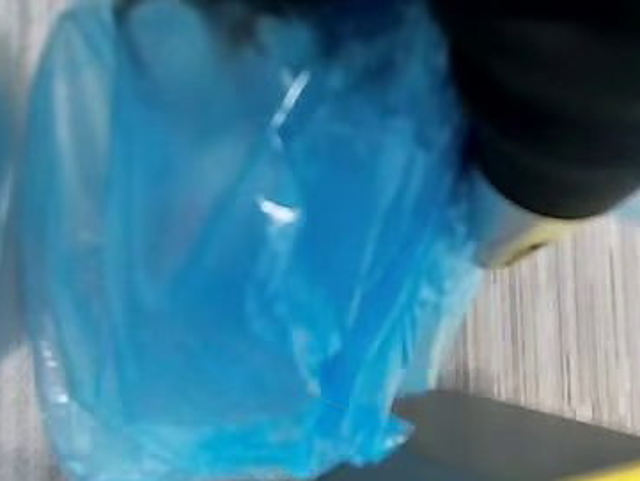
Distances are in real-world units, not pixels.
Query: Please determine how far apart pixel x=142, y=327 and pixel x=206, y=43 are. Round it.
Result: 4 centimeters
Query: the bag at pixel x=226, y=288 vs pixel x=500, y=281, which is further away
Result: Pixel x=500, y=281
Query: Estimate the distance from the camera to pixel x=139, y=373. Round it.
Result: 8 centimeters
